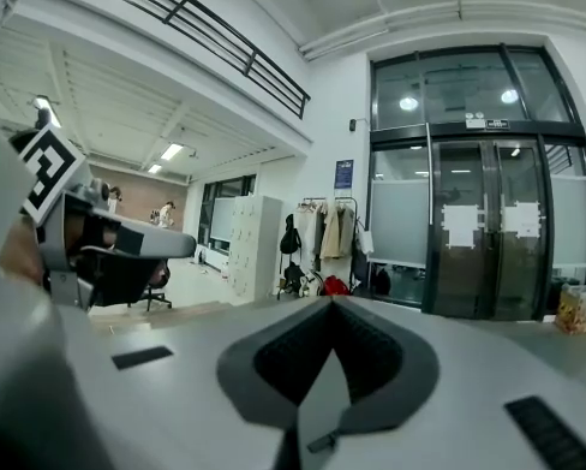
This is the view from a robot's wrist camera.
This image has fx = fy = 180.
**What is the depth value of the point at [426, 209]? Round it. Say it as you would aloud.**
Two hundred nine centimetres.

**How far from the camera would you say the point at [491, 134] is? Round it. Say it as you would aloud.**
One hundred thirty centimetres.

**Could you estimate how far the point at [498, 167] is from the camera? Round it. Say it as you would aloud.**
One hundred thirty-four centimetres.

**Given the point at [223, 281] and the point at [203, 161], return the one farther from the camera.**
The point at [203, 161].

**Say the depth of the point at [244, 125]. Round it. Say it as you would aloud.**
Two hundred twenty-one centimetres.

